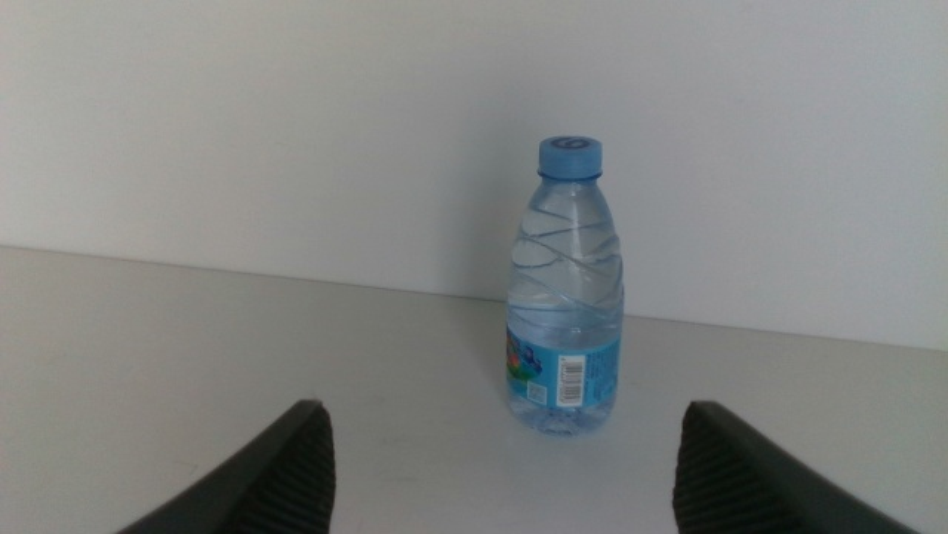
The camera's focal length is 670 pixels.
Query: tool tip to the bottle, distance please
Reply in plain English.
Result: Distance from the claw tips to the bottle is estimated at 23.9 cm.
